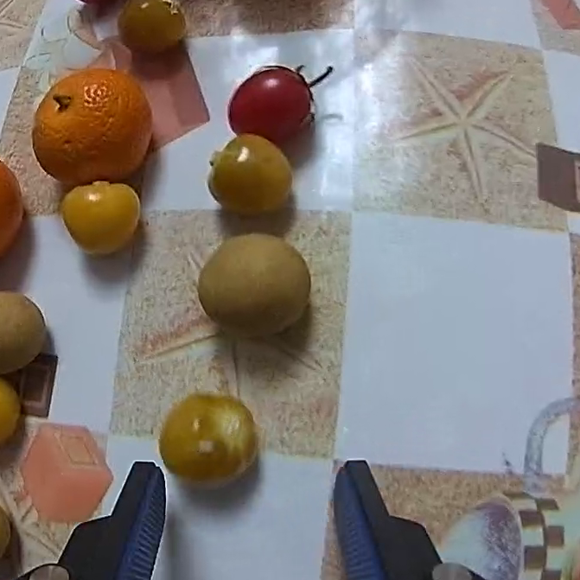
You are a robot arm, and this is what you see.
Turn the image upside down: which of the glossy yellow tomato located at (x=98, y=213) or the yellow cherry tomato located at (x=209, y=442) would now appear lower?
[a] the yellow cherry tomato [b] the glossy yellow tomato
b

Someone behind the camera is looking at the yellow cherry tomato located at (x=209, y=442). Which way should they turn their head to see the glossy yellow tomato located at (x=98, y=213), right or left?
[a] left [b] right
a

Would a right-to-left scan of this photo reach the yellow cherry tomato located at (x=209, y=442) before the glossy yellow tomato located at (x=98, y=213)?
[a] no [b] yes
b

